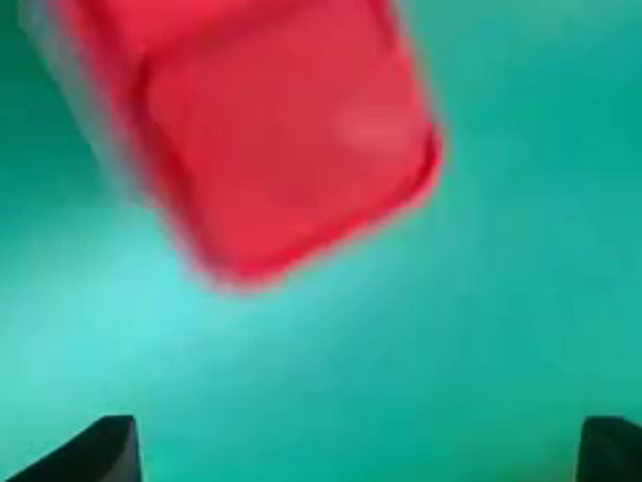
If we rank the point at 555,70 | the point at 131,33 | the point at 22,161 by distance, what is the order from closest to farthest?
the point at 131,33, the point at 22,161, the point at 555,70

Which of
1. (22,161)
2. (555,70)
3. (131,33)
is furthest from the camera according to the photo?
(555,70)

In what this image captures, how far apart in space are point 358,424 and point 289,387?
0.03 meters

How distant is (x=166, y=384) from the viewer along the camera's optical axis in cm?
22.9

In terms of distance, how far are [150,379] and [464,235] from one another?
9.8cm

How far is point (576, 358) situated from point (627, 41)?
97 millimetres

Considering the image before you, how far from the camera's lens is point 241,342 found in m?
0.23

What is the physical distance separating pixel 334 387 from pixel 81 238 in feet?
0.27

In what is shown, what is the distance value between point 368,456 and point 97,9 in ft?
0.55

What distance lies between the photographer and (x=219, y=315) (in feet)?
0.76

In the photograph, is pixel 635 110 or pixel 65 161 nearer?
pixel 65 161

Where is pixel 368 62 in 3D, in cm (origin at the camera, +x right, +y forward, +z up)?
(0.7, 14.2, 2.8)

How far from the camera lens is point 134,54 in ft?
0.43

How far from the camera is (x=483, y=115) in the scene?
24.8 centimetres

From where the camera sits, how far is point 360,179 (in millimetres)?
145

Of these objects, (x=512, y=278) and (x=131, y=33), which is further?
(x=512, y=278)

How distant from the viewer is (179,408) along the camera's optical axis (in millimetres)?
231

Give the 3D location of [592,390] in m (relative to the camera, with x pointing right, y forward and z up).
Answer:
(0.088, 0.281, -0.049)

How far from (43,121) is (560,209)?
15.0 cm

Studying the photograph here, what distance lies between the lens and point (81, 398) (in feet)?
0.72

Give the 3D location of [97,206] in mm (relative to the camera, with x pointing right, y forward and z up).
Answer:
(-56, 214, 8)

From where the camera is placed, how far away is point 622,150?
0.27 metres

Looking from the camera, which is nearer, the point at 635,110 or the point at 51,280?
the point at 51,280
